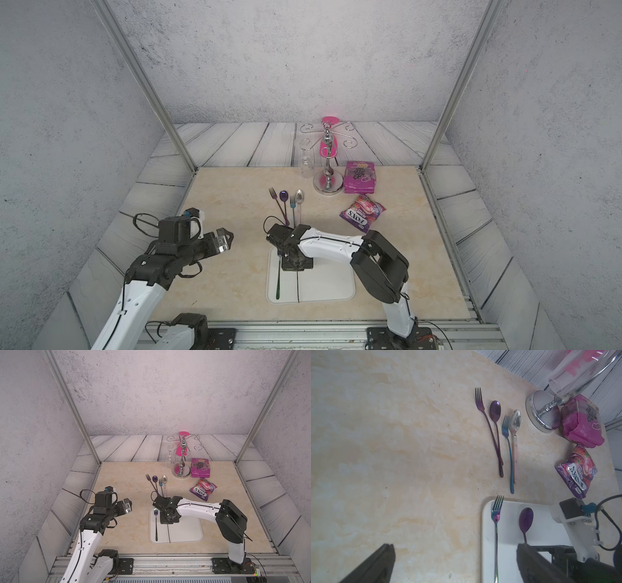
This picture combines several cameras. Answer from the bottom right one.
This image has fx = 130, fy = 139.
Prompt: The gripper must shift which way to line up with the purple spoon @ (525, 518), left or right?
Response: right

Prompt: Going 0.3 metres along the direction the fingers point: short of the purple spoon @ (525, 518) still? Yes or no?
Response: no

